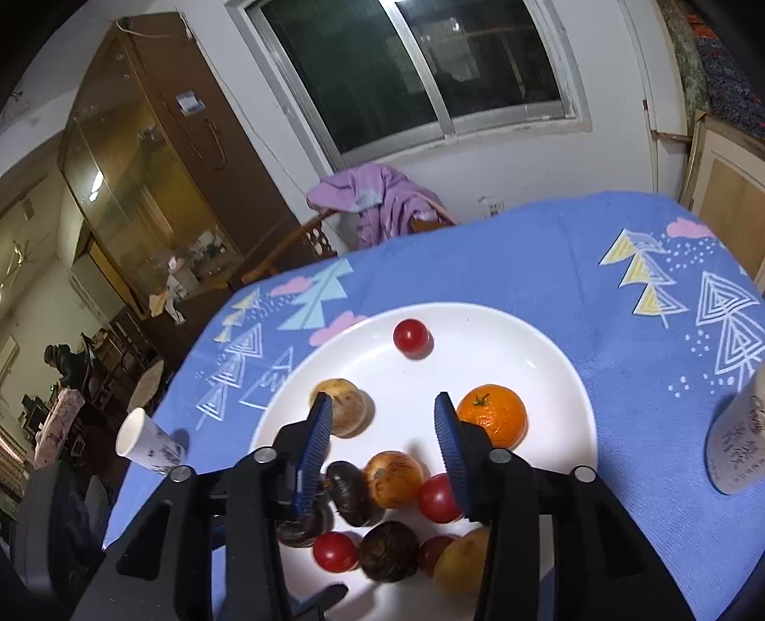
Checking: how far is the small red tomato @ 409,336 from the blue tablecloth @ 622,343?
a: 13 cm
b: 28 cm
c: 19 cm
c
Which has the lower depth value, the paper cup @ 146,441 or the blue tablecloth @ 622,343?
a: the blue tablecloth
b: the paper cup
a
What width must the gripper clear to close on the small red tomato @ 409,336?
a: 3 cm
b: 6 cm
a
